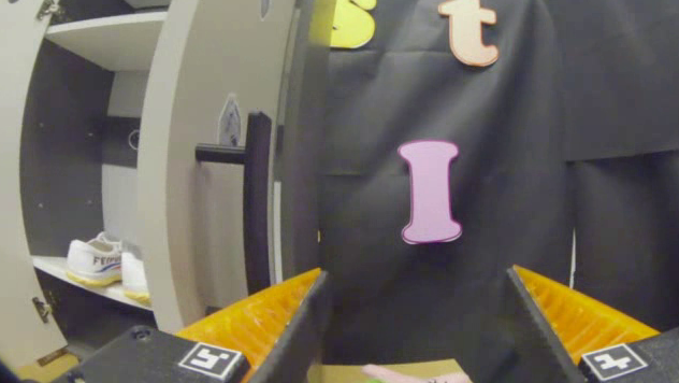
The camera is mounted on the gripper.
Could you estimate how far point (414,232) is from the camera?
908 mm
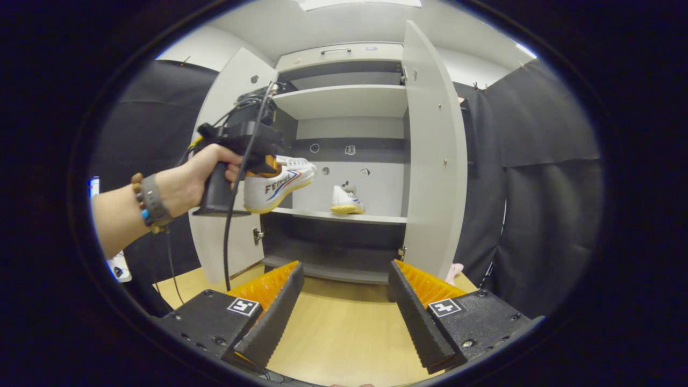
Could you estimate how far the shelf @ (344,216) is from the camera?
483 mm
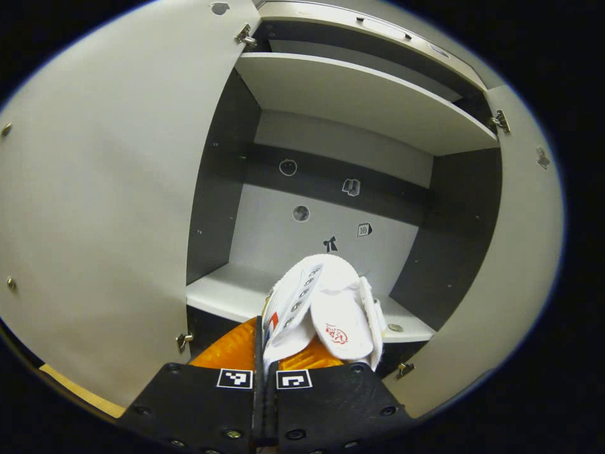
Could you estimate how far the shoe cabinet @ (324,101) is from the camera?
364 mm
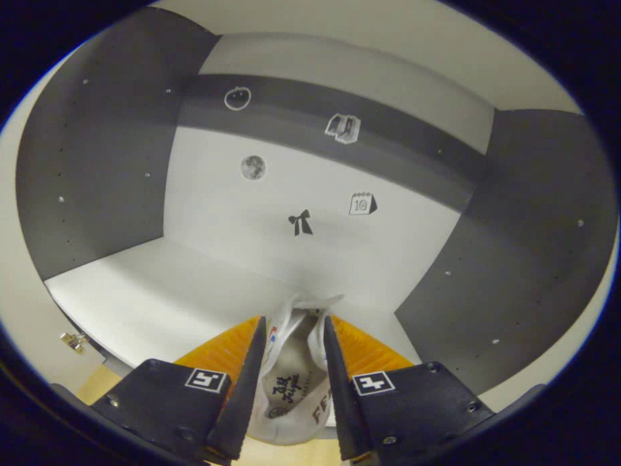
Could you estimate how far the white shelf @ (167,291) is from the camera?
234 mm
